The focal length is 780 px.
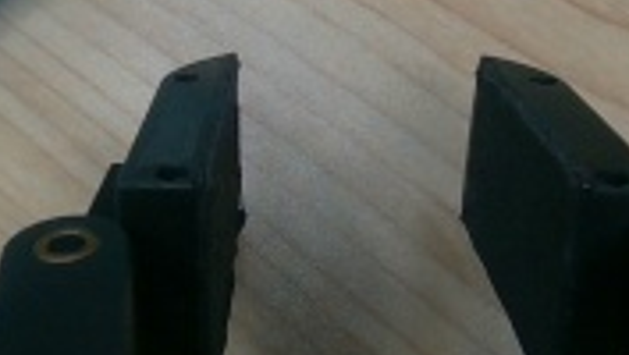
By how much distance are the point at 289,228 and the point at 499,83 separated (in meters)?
0.04

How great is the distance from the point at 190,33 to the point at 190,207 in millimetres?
64

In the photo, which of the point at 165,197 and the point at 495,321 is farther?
the point at 495,321

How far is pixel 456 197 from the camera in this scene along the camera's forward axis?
4.72 inches

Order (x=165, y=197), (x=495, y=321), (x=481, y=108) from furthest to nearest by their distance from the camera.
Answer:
(x=495, y=321) → (x=481, y=108) → (x=165, y=197)

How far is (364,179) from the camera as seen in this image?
0.393ft

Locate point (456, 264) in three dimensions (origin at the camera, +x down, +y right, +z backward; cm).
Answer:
(1.2, 2.1, -11.6)

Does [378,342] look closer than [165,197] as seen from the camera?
No

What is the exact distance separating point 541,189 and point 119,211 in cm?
4.1

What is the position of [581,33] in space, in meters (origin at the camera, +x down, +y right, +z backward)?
(-0.025, 0.046, -0.134)

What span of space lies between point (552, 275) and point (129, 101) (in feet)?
0.24

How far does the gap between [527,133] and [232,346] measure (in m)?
0.05

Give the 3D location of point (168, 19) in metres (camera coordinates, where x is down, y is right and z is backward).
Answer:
(-0.027, -0.025, -0.128)

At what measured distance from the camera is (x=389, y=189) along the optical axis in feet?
0.39

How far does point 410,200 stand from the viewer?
119 mm

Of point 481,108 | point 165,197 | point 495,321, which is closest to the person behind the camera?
point 165,197

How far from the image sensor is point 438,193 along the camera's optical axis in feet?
0.39

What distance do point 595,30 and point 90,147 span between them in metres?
0.09

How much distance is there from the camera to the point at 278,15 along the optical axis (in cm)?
13.0

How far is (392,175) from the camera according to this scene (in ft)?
0.40

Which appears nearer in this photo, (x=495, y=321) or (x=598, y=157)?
(x=598, y=157)

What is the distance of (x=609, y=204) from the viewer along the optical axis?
0.234 ft

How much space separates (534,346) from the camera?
0.267 ft
